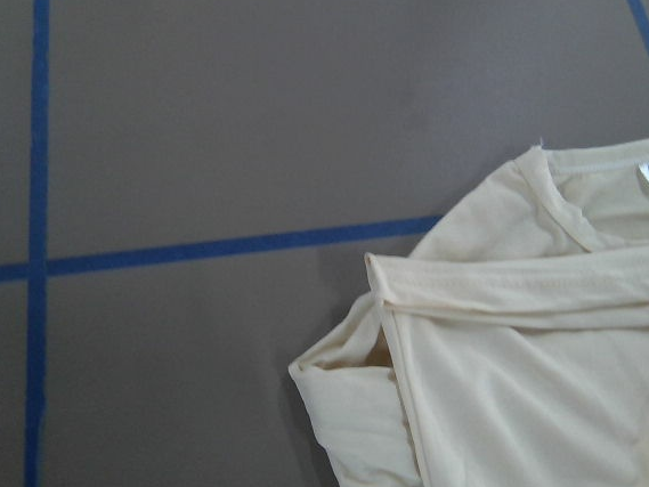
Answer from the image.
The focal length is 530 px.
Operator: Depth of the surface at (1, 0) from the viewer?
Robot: 34.0 cm
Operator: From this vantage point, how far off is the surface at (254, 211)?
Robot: 30.6 cm
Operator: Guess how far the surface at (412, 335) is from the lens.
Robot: 27.0 cm
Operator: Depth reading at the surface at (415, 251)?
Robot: 29.3 cm
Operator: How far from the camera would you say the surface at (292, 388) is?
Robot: 27.8 cm
